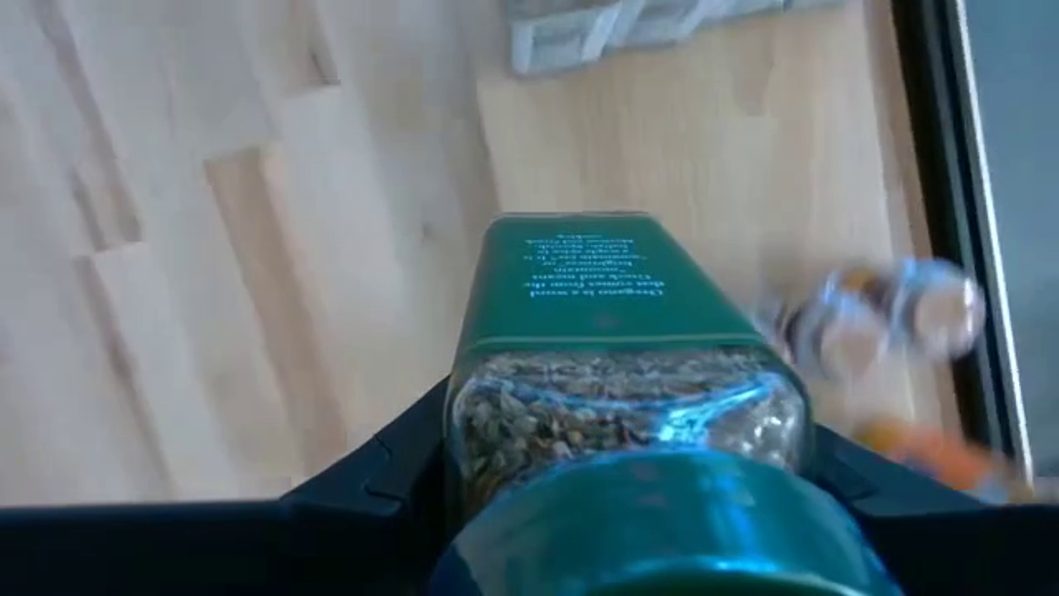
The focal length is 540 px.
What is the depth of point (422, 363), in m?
0.32
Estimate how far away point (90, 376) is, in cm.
30.7
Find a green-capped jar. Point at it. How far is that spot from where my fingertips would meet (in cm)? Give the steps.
Where the fingertips would meet: pixel (591, 391), depth ≈ 10.9 cm
Green-capped jar: pixel (616, 365), depth ≈ 6.5 cm
Forward = object depth - fingertip depth = 6.5 - 10.9 = -4.4 cm
Right of the fingertips ≈ -0.1 cm
Down from the fingertips ≈ -1.1 cm
Straight-line distance = √(forward² + right² + down²) = √((-4.4)² + (-0.1)² + (-1.1)²) = 4.5 cm
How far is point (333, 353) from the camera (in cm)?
31.4
